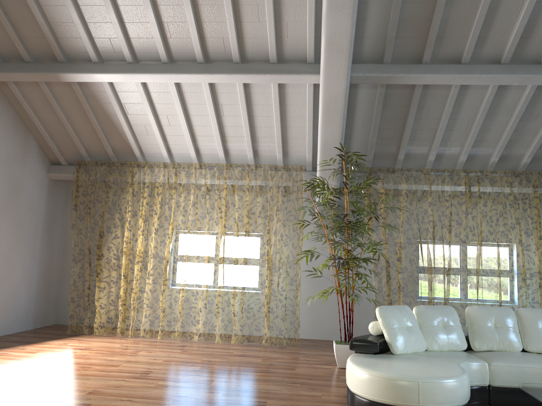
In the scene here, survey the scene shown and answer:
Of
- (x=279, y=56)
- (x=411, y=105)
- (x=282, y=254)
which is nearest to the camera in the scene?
(x=279, y=56)

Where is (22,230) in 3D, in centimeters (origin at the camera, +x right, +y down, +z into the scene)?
(-358, 39, 676)

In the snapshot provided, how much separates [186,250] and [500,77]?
1872 cm

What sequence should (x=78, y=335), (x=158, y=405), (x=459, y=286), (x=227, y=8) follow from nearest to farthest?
(x=158, y=405)
(x=227, y=8)
(x=78, y=335)
(x=459, y=286)

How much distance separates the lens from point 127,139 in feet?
22.5

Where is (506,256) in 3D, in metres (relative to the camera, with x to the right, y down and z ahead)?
(5.66, 1.29, 11.26)

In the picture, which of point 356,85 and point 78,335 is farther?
point 78,335

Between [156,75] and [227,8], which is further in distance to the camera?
[156,75]

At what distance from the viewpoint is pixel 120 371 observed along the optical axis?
4649 mm

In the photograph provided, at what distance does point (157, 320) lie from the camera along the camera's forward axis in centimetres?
1495

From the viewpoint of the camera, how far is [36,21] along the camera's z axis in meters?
5.29

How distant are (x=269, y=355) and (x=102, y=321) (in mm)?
11386

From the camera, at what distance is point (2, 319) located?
21.0ft

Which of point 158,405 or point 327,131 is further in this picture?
point 327,131

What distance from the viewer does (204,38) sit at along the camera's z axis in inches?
208

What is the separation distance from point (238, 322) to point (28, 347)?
27.3 ft

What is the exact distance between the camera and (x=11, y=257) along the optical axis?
257 inches

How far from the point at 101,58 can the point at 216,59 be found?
1404mm

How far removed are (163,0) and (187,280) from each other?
10.9 meters

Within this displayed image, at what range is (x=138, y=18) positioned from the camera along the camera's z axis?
514 centimetres

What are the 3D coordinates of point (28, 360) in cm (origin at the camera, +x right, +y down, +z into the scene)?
(-255, 166, 494)

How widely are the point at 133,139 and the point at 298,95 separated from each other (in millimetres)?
2519

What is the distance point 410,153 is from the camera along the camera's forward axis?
6.61 metres
